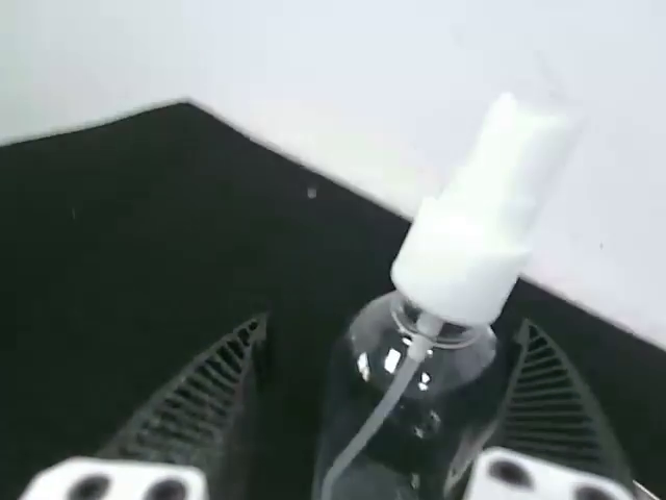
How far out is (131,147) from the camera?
0.340 m

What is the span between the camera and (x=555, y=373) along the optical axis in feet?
0.328

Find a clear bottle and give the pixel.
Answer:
(417,407)

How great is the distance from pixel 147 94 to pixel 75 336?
0.339 m

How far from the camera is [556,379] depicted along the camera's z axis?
0.098 m

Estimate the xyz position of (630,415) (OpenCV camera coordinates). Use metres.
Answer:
(0.133, 0.074, 0.207)

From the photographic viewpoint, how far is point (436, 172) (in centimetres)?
31.9

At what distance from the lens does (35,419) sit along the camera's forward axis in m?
0.180

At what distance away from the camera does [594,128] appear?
0.255 metres

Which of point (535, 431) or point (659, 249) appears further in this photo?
point (659, 249)

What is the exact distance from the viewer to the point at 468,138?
0.981ft

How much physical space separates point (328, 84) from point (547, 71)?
15.1 cm

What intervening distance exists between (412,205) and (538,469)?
10.55 inches

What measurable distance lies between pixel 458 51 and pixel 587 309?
0.545ft

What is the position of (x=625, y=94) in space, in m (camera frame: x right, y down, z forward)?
(0.152, -0.077, 0.241)

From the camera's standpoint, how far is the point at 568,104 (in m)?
0.259

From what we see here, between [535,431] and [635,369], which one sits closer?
[535,431]

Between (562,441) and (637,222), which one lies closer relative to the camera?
(562,441)
